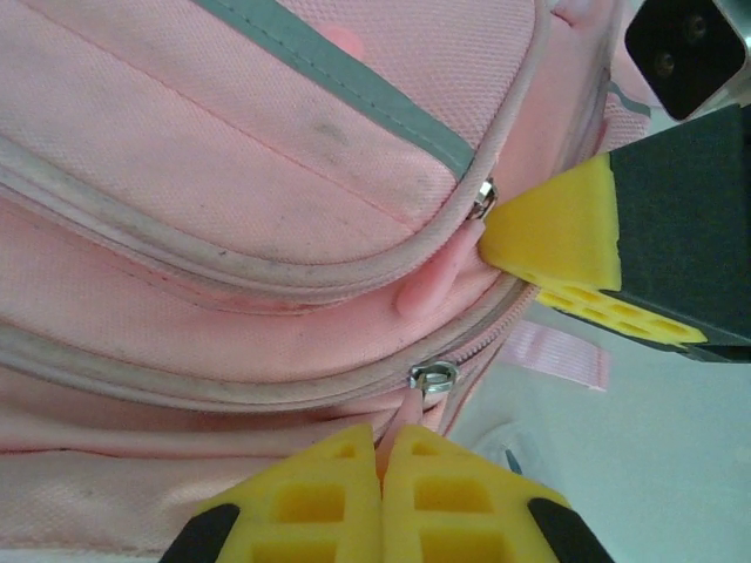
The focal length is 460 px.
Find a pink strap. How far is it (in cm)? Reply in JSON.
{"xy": [535, 346], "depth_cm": 26.8}
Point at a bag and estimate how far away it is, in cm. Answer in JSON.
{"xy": [247, 194], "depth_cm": 10.0}
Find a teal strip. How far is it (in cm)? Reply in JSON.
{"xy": [264, 22], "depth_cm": 9.9}
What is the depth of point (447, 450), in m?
0.080
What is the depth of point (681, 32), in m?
0.148
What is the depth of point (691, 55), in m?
0.149
